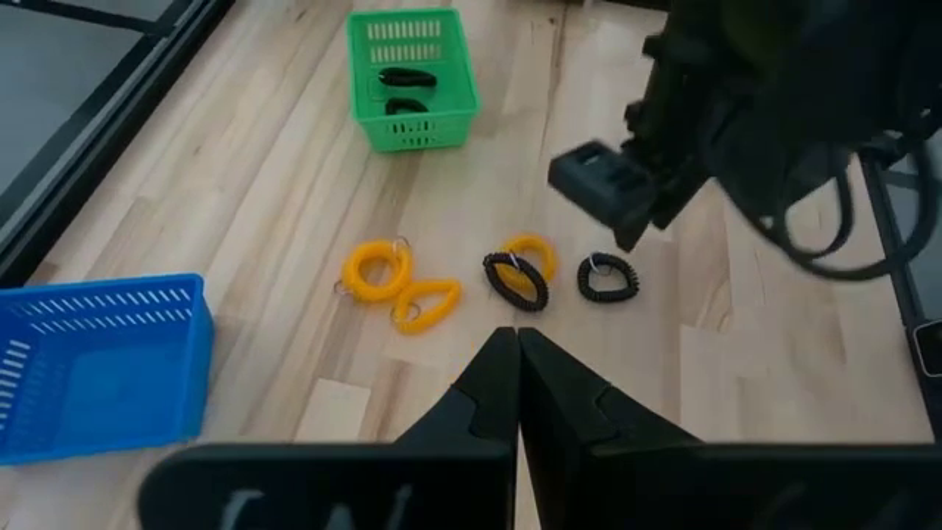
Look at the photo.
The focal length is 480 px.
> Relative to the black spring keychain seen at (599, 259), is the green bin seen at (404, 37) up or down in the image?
up
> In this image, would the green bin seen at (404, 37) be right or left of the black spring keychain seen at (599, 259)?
left
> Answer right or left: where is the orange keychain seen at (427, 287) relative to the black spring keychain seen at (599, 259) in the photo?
left
